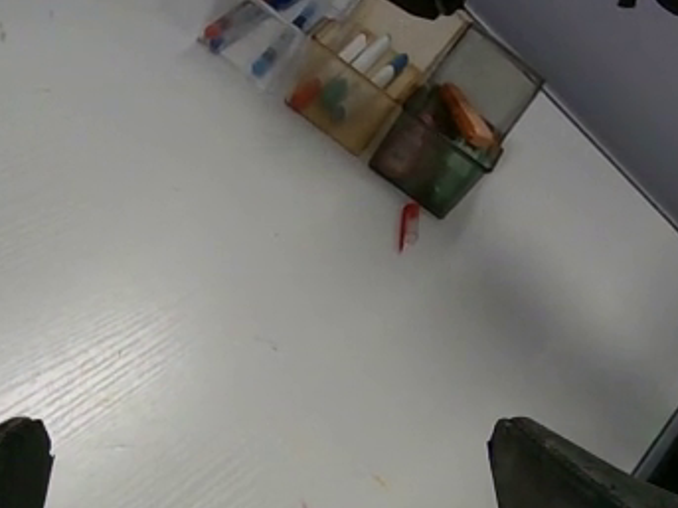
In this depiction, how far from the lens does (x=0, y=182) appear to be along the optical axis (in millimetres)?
457

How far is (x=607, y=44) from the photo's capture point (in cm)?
80.8

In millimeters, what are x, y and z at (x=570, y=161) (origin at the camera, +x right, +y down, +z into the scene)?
(216, -85, 753)

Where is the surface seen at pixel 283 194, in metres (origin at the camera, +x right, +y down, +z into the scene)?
(-0.040, -0.041, 0.559)

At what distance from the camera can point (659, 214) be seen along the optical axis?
77.1 cm

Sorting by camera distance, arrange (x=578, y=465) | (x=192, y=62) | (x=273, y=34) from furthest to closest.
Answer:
(x=273, y=34) > (x=192, y=62) > (x=578, y=465)

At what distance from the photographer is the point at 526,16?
850 millimetres

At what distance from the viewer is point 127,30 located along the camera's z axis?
58.4cm

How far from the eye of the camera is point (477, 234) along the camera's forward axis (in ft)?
2.067

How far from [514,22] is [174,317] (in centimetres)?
56.5

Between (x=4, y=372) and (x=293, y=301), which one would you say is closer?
(x=4, y=372)

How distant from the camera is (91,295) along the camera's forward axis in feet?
1.445

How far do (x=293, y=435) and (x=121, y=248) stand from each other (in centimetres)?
15.5

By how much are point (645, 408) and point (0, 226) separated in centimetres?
48.0

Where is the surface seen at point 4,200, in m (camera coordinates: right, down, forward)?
(-0.197, -0.031, 0.452)

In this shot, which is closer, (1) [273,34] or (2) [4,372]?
(2) [4,372]

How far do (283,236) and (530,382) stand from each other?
0.678ft

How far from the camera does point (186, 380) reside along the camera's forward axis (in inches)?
17.16

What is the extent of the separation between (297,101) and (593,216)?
29.4 centimetres

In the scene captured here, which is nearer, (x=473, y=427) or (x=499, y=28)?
(x=473, y=427)

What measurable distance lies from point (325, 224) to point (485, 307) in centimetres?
13.6

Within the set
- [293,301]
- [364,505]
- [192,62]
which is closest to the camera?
[364,505]

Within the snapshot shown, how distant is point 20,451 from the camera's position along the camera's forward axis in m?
0.128
